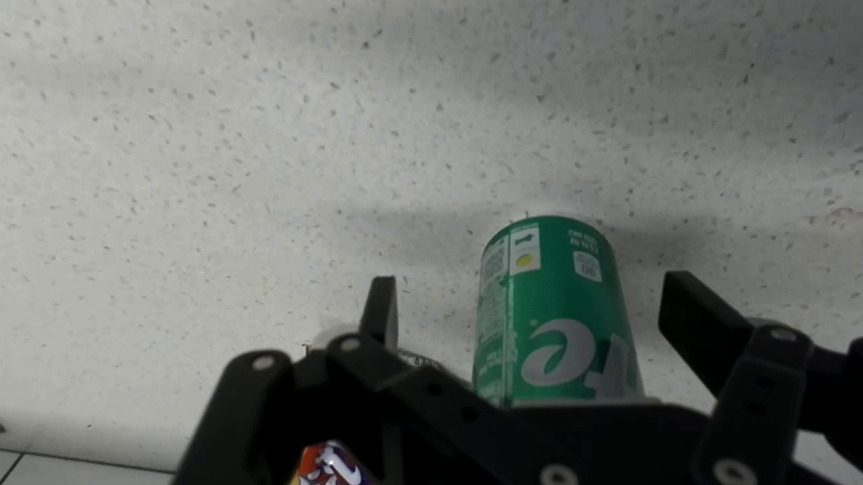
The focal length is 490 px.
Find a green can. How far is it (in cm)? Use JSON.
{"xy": [556, 297], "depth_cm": 17.0}
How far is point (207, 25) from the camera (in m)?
0.170
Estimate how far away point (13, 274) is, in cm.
27.8
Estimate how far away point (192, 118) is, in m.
0.196
